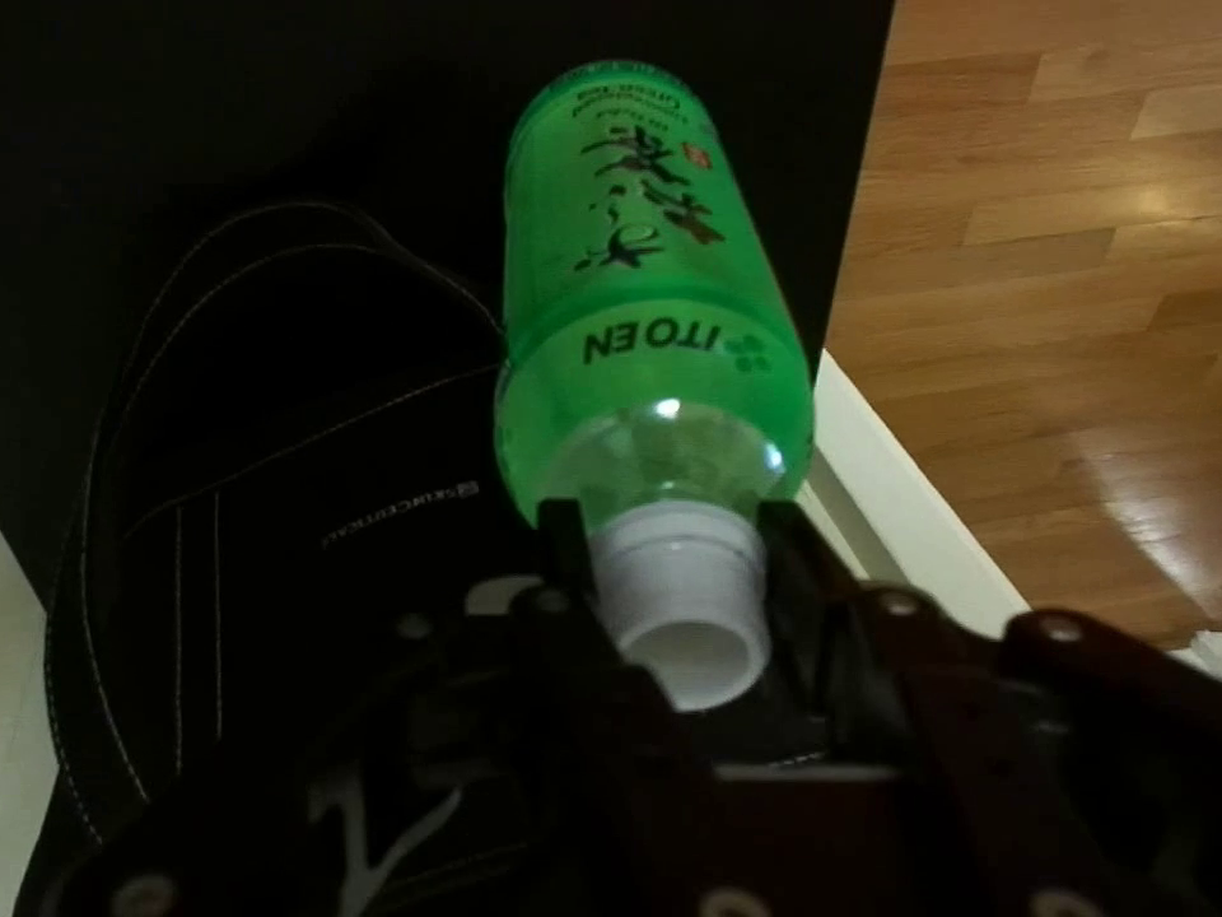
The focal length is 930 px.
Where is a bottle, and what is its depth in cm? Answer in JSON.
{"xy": [656, 383], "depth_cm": 16.6}
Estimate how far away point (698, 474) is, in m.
0.163
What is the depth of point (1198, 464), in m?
1.474
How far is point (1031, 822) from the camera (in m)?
0.079
